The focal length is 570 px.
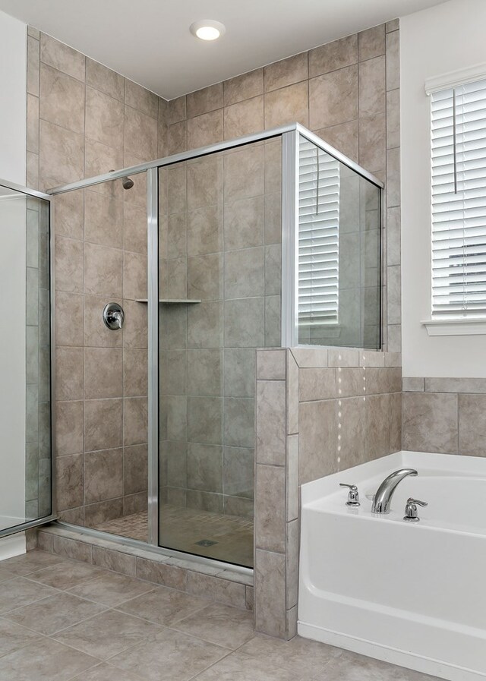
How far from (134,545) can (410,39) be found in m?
2.72

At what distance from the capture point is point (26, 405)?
9.01 ft

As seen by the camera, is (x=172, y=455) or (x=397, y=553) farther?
(x=172, y=455)

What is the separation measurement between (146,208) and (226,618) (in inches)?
66.6

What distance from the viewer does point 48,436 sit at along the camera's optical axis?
112 inches

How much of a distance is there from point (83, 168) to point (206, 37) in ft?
3.11

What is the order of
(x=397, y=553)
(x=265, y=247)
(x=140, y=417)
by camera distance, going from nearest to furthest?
(x=397, y=553) < (x=265, y=247) < (x=140, y=417)

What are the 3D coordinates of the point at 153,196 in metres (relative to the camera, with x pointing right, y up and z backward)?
(-0.39, 0.63, -2.49)

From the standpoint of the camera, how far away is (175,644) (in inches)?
73.0

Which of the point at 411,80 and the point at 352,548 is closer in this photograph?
the point at 352,548

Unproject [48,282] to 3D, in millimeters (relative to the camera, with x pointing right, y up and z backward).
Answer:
(-975, 290, -2879)

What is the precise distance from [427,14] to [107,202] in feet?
5.89

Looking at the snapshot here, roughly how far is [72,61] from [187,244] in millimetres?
1506

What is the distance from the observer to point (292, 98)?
10.4 ft

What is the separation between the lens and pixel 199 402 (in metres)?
2.36

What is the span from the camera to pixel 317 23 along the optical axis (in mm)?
2885

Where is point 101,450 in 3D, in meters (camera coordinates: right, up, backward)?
(-0.72, -0.56, -2.92)

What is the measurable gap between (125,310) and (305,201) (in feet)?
3.55

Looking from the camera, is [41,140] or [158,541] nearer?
[158,541]

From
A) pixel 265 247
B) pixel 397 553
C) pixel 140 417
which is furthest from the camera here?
pixel 140 417

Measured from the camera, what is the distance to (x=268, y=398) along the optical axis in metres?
1.95

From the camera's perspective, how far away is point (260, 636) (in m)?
1.91

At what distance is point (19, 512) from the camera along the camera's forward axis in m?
2.68
